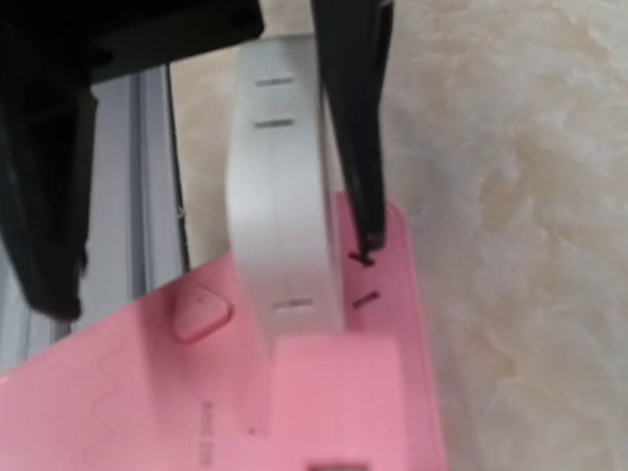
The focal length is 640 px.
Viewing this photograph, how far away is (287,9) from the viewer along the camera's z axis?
33.0 cm

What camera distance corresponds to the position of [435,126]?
247mm

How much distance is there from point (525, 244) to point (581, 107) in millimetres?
75

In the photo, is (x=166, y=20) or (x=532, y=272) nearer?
(x=166, y=20)

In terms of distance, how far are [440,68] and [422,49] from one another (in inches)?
0.69

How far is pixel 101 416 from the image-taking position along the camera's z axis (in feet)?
0.452

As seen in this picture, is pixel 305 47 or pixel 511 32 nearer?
pixel 305 47

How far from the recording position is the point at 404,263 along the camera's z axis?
0.161 m

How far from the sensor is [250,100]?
0.119m

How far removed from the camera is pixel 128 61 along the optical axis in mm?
166

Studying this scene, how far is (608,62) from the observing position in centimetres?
25.5

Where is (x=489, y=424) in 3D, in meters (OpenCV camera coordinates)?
(0.047, 0.051, 0.165)

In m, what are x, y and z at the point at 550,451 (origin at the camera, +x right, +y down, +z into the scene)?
(0.061, 0.056, 0.156)

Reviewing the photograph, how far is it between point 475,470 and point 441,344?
0.040 meters

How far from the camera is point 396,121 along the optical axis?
0.253 meters

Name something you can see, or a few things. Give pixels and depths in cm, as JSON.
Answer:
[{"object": "white plug", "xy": [286, 182], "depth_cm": 10.9}, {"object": "flat pink triangular socket board", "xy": [121, 447], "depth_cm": 13.3}, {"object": "pink plug block", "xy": [338, 426], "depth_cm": 7.3}]

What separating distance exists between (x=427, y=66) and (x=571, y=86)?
0.063 metres

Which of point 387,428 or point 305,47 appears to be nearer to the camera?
point 387,428
